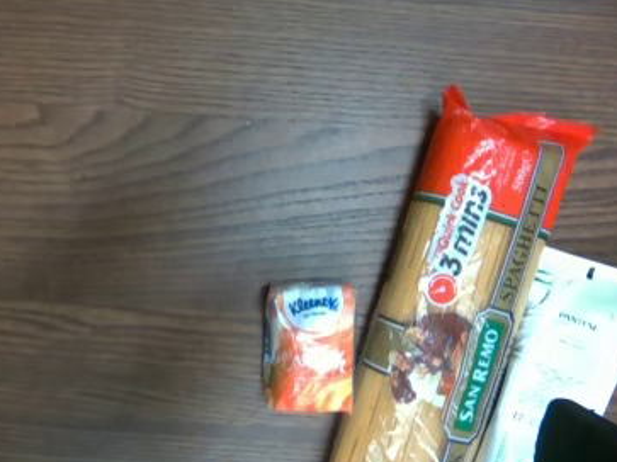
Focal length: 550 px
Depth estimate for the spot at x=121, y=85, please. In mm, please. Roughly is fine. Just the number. 334
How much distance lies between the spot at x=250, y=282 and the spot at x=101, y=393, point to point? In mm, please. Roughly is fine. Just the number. 118
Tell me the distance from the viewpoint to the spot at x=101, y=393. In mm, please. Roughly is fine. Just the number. 334
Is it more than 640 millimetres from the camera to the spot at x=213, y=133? no
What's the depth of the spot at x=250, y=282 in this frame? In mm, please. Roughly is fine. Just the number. 348
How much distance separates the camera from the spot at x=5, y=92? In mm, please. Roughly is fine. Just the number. 323
